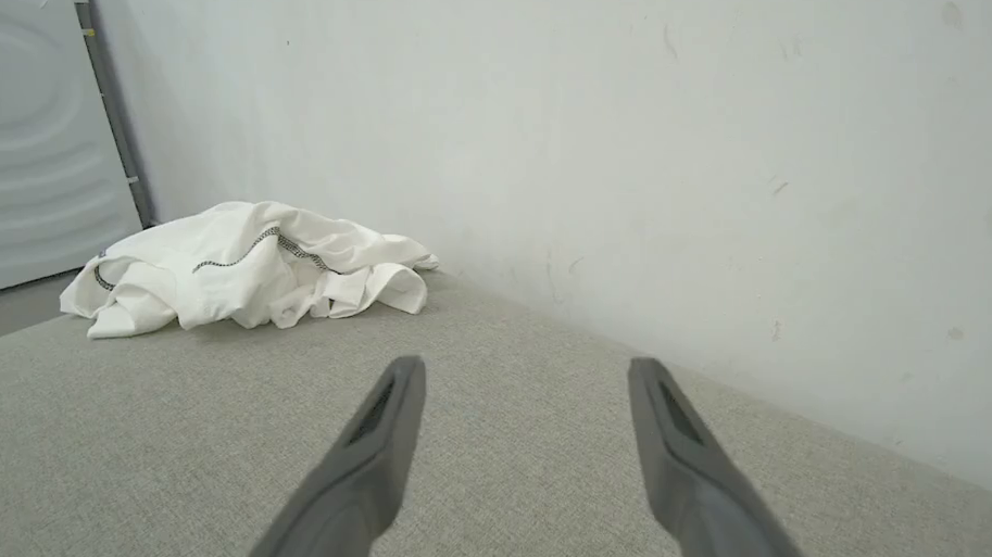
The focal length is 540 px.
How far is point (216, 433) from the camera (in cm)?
30.9
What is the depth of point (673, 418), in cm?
9.3
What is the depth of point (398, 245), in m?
0.487
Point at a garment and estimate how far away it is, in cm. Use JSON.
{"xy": [245, 266], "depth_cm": 40.4}
